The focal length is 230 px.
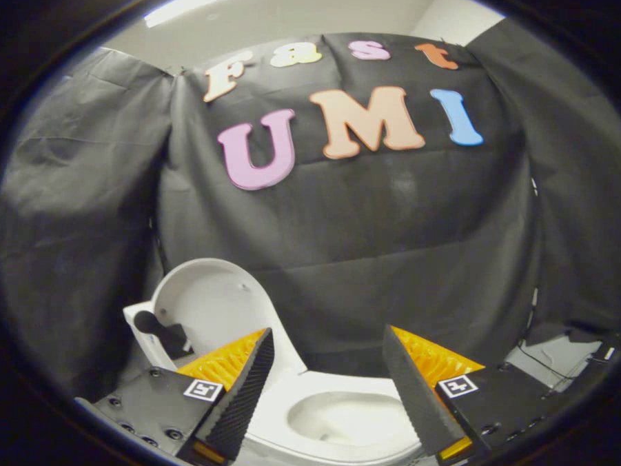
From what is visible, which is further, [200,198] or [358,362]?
[200,198]

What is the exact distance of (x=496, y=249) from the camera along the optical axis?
24.62 inches

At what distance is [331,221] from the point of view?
2.347ft

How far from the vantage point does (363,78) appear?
0.649 metres

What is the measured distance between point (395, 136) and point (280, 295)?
28.51 inches

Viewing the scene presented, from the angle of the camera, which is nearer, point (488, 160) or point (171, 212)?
point (488, 160)

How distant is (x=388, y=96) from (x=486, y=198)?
1.823 feet

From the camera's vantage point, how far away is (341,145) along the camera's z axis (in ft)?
2.214

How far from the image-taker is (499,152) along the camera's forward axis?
609mm

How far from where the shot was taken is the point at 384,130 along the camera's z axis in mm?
653

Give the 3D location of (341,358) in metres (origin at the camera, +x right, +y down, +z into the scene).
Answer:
(0.101, 0.510, 0.684)

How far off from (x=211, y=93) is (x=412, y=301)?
1.303m

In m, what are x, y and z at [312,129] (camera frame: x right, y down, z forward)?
(-0.001, -0.405, 0.695)

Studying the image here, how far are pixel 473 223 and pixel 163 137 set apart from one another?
1.330 meters

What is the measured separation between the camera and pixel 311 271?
722mm

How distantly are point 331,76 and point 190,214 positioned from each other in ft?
2.677

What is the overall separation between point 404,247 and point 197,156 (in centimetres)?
88.7

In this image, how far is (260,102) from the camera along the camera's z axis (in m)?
0.732

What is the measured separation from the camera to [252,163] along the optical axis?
29.77 inches

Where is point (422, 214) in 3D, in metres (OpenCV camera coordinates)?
(0.363, -0.075, 0.669)

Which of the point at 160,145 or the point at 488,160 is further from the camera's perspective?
the point at 160,145
